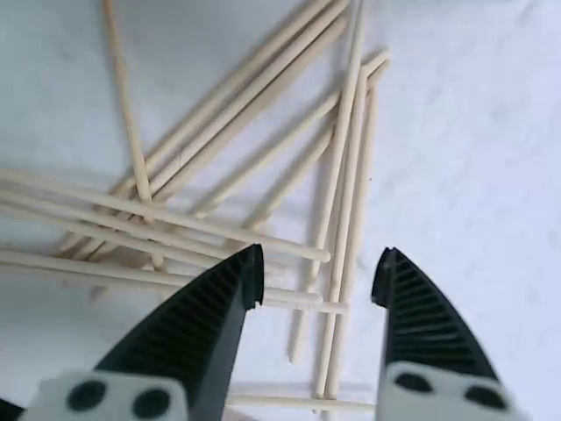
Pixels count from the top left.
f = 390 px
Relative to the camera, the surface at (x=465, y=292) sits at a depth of 215 mm.
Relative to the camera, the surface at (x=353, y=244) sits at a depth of 204 mm.
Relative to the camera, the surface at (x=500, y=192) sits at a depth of 203 mm.
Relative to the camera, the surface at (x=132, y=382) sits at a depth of 75 mm.
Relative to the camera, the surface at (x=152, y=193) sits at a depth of 192 mm.
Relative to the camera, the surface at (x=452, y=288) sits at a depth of 214 mm.
